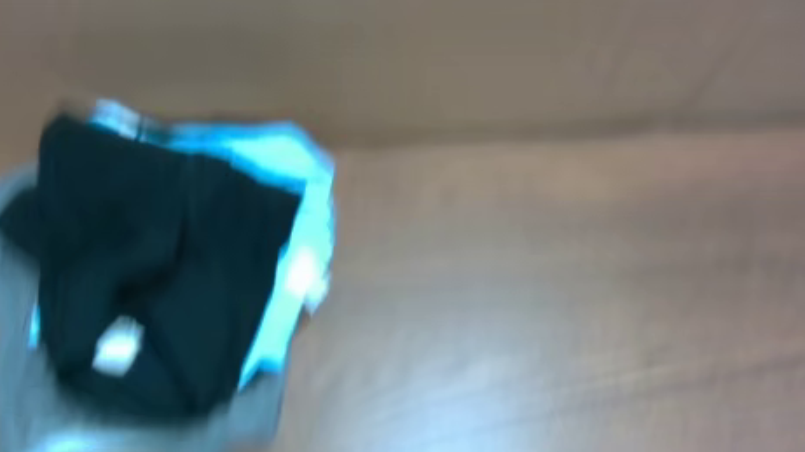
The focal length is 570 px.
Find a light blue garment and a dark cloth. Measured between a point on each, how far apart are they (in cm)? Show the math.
Light blue garment: pixel (271, 150), depth ≈ 47.2 cm
Dark cloth: pixel (151, 231), depth ≈ 39.1 cm
Offset in the image plane ≈ 10.9 cm
Depth offset = 47.2 − 39.1 = 8.1 cm
Distance = √(offset in the image plane² + depth offset²) = √(10.9² + 8.1²) = 13.6 cm
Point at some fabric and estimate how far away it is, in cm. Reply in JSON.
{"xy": [53, 431], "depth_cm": 43.6}
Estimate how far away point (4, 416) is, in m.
0.44
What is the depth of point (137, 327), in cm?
39.8
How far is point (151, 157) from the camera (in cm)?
40.6
